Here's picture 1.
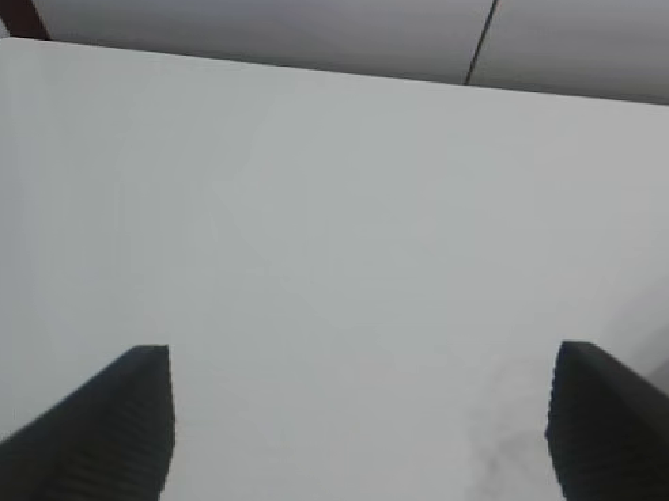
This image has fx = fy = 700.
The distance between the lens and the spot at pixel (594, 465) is 10.4 cm.
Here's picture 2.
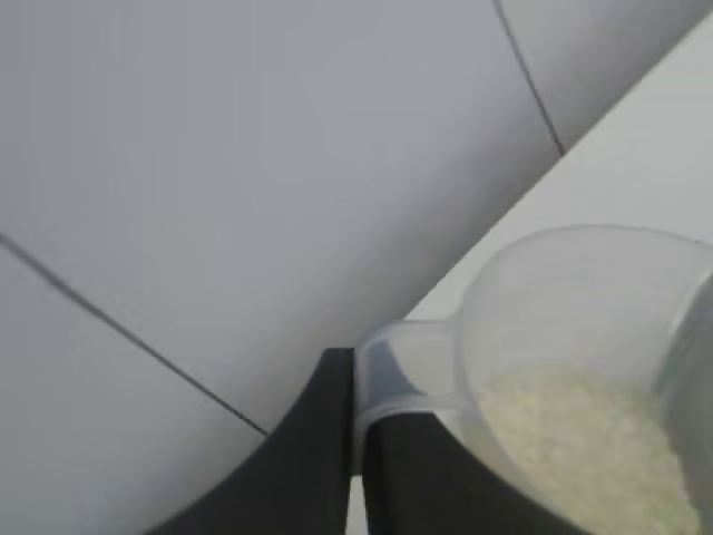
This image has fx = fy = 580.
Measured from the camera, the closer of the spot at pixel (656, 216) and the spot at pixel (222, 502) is the spot at pixel (222, 502).
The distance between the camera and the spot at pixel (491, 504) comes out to 6.6 cm.
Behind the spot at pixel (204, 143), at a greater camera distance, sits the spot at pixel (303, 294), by 8.6 cm.
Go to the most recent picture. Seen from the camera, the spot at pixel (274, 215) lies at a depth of 43.3 cm.
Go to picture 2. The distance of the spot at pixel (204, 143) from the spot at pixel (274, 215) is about 7.6 cm.
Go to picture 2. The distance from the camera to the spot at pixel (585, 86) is 54.4 cm.
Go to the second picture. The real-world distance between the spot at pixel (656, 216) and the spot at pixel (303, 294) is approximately 26.6 cm.
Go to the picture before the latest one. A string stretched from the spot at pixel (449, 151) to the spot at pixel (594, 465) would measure 45.3 cm.
